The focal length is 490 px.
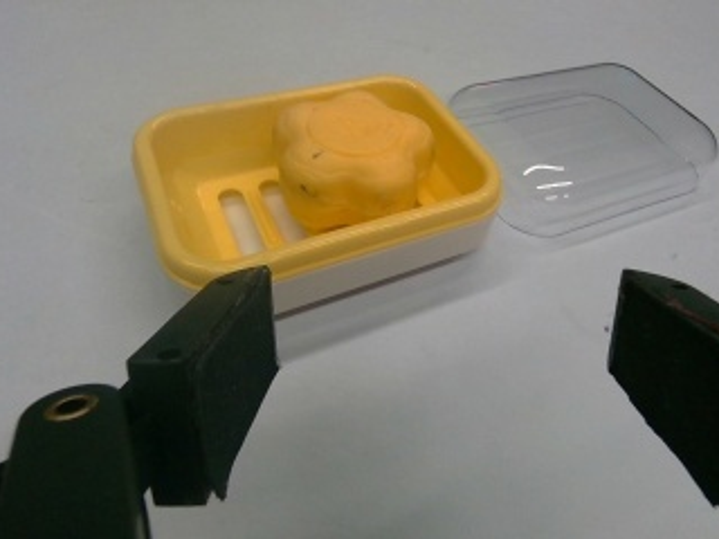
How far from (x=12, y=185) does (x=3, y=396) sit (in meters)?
0.10

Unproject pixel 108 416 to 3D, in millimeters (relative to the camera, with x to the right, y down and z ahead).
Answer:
(-31, 18, 63)

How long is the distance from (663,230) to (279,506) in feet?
0.69

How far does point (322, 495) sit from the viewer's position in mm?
147

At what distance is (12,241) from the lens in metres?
0.20

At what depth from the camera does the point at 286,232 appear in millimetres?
202

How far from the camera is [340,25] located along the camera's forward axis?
1.093 ft

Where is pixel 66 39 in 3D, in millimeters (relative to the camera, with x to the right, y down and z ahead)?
(-172, -135, 298)

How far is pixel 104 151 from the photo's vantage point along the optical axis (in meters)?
0.24

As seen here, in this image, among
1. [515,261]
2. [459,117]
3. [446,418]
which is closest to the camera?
[446,418]

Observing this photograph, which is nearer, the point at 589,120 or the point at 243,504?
the point at 243,504

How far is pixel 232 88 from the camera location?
0.28 m

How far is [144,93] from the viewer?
27.0cm

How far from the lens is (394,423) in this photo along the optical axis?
0.531 feet

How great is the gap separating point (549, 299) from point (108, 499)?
0.18 metres

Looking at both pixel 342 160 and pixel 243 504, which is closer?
pixel 243 504

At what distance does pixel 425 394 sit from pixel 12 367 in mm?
138

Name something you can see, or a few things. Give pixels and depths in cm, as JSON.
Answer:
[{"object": "dish", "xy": [194, 183], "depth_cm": 21.1}]
